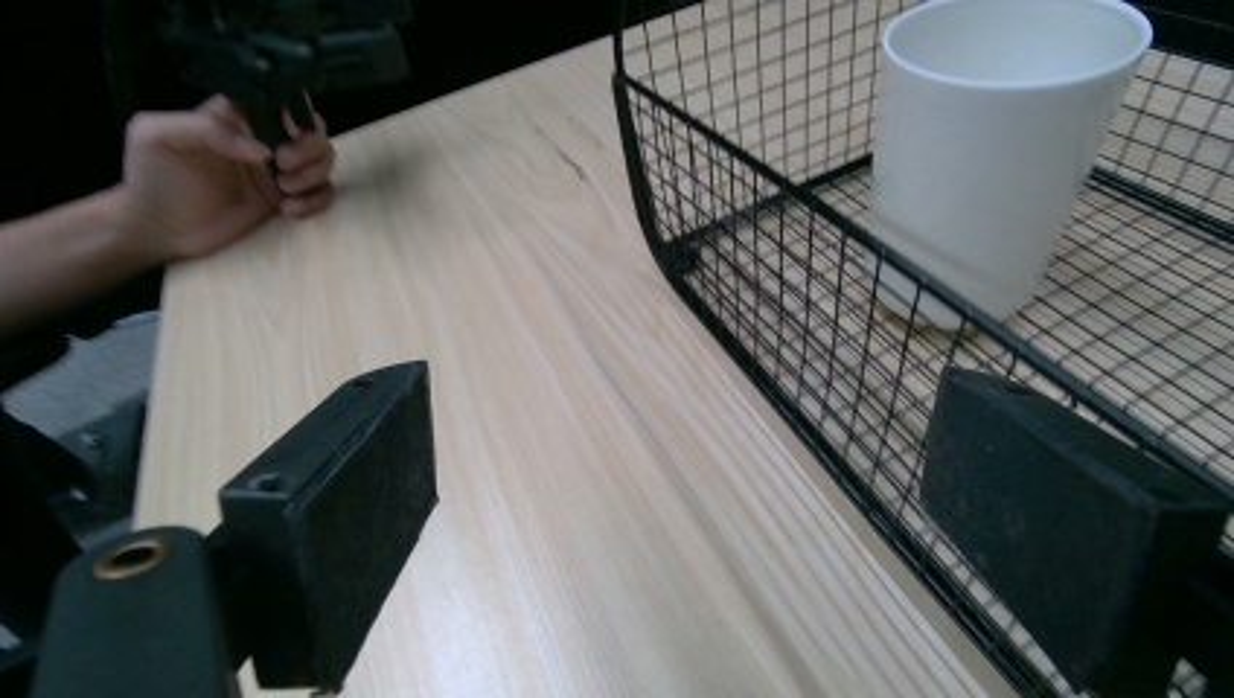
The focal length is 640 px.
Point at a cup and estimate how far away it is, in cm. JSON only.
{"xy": [964, 123], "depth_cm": 18.4}
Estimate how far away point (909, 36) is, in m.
0.22
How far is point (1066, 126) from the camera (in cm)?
17.9
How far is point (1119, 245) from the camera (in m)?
0.27
